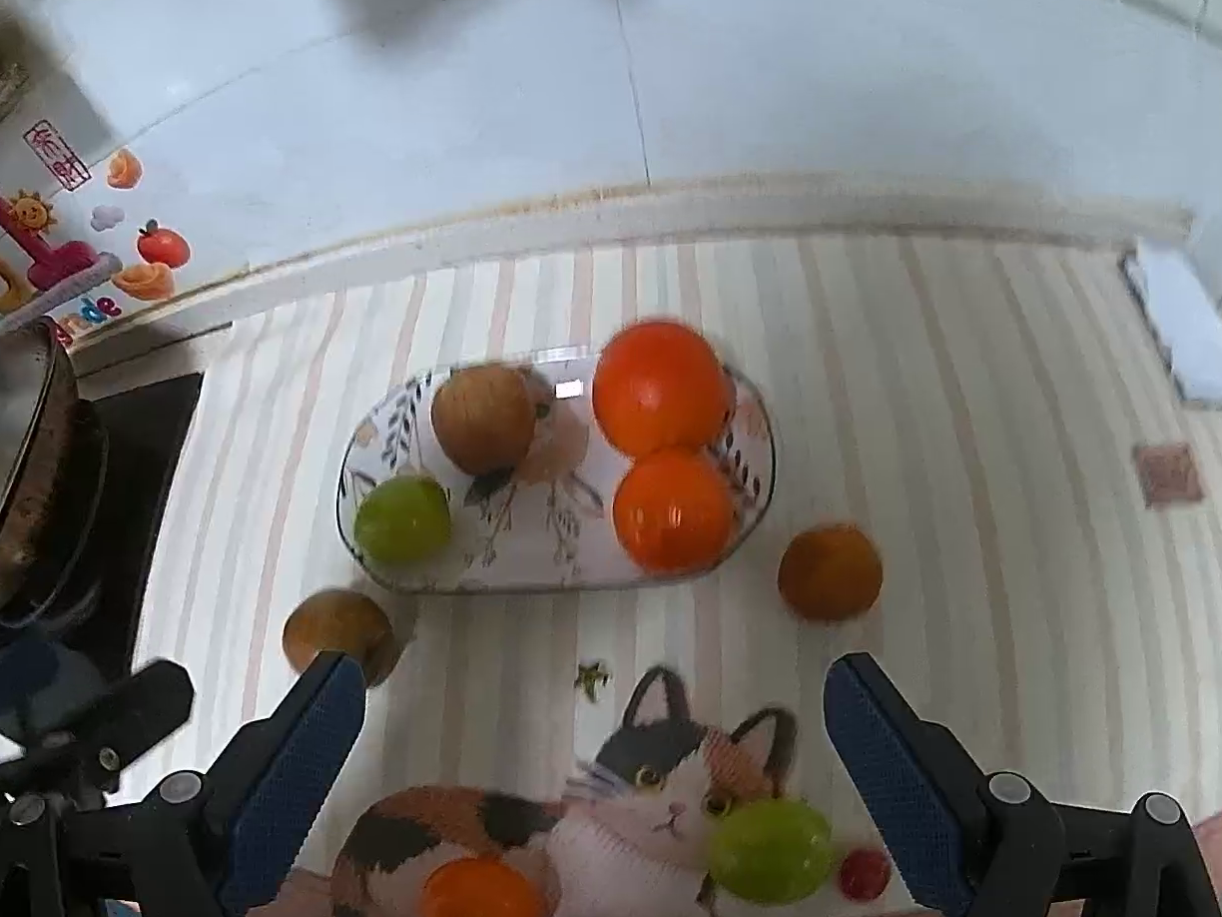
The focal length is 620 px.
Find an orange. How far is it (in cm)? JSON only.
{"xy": [659, 389], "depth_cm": 31.5}
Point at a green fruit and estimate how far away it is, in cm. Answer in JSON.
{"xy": [771, 852], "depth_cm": 23.6}
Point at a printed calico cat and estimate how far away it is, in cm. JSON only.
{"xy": [615, 857], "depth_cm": 28.7}
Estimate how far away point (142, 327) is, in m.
0.518
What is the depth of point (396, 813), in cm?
31.5
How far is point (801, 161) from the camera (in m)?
0.391
